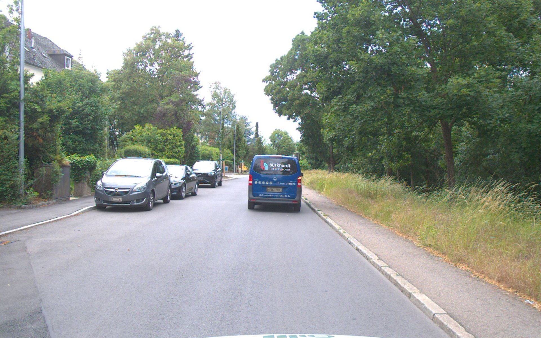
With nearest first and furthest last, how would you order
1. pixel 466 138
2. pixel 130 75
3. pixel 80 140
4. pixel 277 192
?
pixel 277 192 → pixel 466 138 → pixel 80 140 → pixel 130 75

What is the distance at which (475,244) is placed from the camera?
7.25 meters

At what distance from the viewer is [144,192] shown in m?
14.0

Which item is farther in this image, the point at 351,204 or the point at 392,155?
the point at 392,155

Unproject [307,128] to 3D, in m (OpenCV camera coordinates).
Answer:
(4.03, -4.50, 56.17)

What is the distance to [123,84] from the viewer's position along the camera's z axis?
45.5m

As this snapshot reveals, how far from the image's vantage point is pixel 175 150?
1666 inches

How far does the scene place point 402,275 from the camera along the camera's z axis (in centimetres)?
628

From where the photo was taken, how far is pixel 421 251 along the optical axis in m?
8.28

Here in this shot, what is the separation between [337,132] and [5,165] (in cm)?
1175

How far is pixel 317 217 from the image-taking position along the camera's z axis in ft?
46.8

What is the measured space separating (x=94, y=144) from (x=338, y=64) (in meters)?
15.5

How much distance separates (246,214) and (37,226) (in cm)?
601

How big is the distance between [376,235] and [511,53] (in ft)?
33.0

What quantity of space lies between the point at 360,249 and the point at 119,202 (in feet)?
27.4

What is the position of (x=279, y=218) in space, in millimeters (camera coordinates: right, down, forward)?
(126, 1469, 13429)

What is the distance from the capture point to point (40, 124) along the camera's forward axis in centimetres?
1425

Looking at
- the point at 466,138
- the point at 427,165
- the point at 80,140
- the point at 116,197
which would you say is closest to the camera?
the point at 116,197

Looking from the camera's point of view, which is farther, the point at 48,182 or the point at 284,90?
the point at 284,90

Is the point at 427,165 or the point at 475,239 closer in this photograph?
the point at 475,239

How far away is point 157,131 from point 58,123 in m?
26.9

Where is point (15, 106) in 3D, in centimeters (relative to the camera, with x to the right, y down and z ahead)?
(-815, -178, 1427)

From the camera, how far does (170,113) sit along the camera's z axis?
162ft
